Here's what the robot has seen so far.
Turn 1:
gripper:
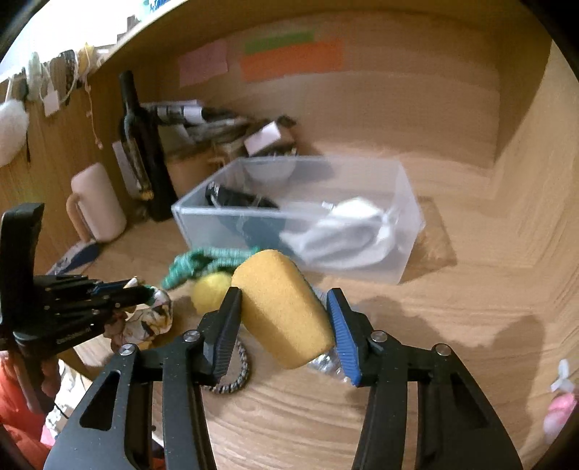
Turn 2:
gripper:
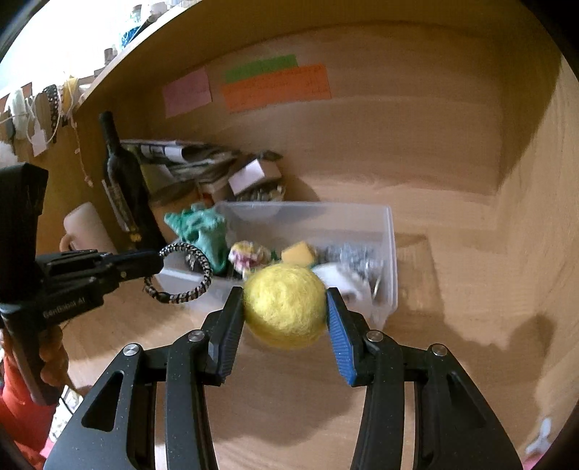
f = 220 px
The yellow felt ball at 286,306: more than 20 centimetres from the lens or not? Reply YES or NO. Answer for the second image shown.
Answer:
NO
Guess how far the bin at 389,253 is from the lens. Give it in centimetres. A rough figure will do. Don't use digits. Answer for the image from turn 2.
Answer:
nineteen centimetres
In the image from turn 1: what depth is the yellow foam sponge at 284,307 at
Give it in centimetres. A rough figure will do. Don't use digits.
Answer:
ten centimetres
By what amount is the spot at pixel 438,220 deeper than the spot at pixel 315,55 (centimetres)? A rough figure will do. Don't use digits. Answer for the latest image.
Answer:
six centimetres
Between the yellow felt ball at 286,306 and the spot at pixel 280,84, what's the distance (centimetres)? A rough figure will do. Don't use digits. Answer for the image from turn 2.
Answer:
thirty-seven centimetres
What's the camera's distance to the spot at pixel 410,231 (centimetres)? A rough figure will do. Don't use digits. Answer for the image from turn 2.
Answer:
thirty-two centimetres
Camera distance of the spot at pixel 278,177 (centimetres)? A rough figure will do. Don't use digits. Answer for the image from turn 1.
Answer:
thirty-four centimetres
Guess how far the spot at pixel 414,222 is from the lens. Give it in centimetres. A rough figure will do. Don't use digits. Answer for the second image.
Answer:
thirty-four centimetres
